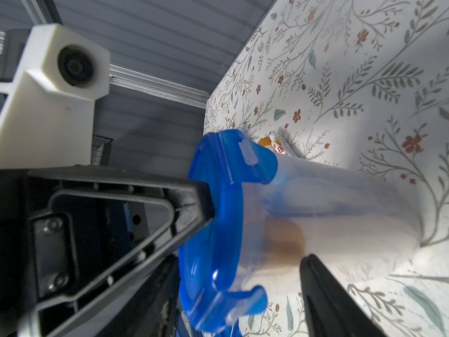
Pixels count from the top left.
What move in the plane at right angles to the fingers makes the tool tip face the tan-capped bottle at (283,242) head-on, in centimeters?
Right: 1.7 centimetres and up: 1.4 centimetres
